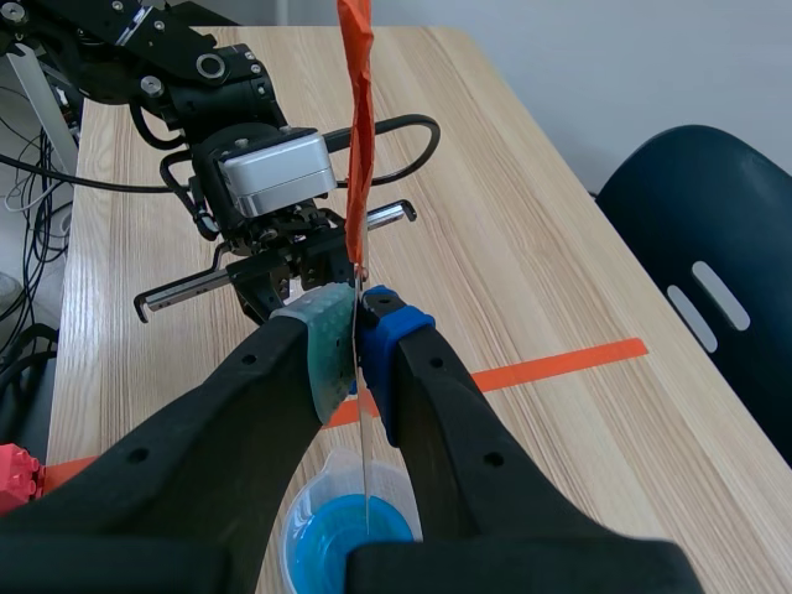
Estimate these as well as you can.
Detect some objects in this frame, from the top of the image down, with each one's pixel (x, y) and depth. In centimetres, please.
dark blue plastic chair: [708, 217]; 63.8 cm
orange tape strip: [514, 375]; 45.3 cm
red plastic block: [21, 475]; 33.0 cm
clear plastic cup: [326, 521]; 33.7 cm
blue round lid: [317, 563]; 32.5 cm

